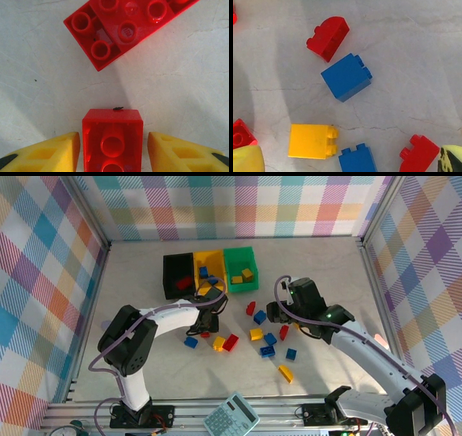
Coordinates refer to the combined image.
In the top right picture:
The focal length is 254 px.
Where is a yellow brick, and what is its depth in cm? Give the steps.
Location: (312, 141)
Edge pixels: (289, 140), (336, 142)
Size in pixels = √((336 − 289)² + (142 − 140)²) = 47 px
True size ≈ 4.8 cm
Depth = focal length × true size / size in pixels = 254 × 4.8 / 47 = 25.9 cm
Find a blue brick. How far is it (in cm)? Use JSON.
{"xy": [359, 169], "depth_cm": 24.4}
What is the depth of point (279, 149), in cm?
28.1
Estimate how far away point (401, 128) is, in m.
0.260
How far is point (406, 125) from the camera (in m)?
0.260
